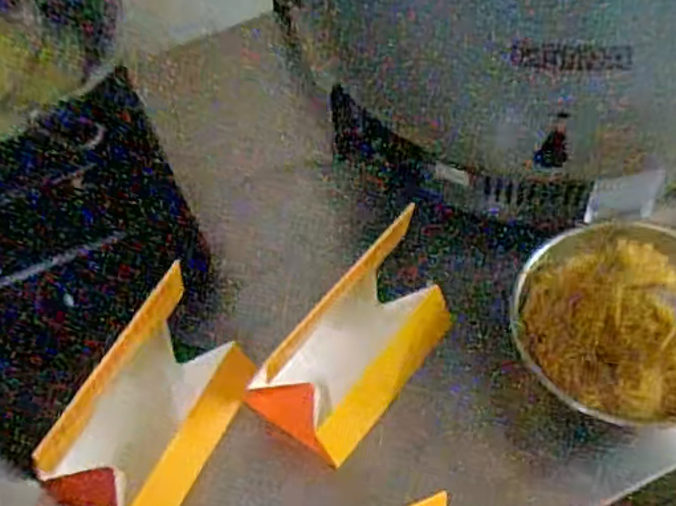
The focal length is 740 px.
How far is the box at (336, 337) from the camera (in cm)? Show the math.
Edges: (414, 205), (246, 405)
Real size ≈ 23.7 cm
Apparent size = √((414 − 246)² + (405 − 205)²) = 261 px
Distance = focal length × real size ÷ apparent size = 740 × 23.7 ÷ 261 = 67.2 cm
